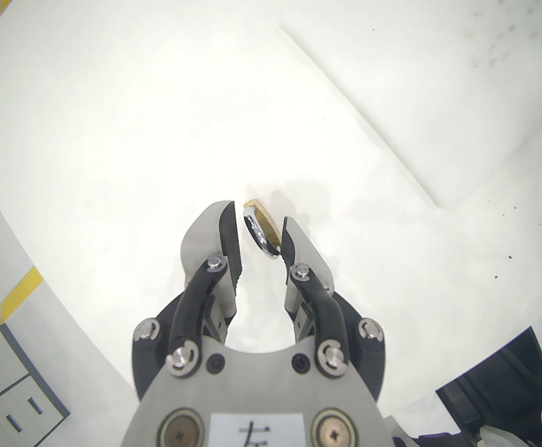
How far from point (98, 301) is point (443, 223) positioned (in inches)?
13.13

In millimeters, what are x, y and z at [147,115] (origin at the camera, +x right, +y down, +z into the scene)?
(-98, -93, 167)

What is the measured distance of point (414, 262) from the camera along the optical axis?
0.562ft

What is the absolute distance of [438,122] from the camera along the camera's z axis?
0.151m

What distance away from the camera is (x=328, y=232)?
172 millimetres

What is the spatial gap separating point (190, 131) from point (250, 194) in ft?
0.238

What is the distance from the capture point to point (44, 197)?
0.611ft

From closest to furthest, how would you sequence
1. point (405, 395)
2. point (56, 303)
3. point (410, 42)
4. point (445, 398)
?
1. point (410, 42)
2. point (405, 395)
3. point (445, 398)
4. point (56, 303)

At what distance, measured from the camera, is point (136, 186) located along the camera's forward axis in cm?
17.8

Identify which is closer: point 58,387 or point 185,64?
point 185,64

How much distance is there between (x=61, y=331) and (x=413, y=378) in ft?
5.612

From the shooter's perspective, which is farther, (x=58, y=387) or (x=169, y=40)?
(x=58, y=387)

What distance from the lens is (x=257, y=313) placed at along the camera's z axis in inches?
7.46

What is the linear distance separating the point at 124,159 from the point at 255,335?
202 mm

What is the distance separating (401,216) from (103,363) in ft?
5.191

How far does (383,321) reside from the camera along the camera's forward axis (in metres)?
0.183

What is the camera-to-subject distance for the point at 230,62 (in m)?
0.156

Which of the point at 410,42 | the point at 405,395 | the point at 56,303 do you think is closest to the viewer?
the point at 410,42

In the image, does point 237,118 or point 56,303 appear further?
point 56,303

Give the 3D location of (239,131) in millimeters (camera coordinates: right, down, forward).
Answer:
(-19, -75, 164)

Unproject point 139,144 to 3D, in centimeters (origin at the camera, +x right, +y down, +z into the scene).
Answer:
(-10.7, -6.9, 17.2)

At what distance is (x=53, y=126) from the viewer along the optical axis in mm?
174

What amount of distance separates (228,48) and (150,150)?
4.09 inches
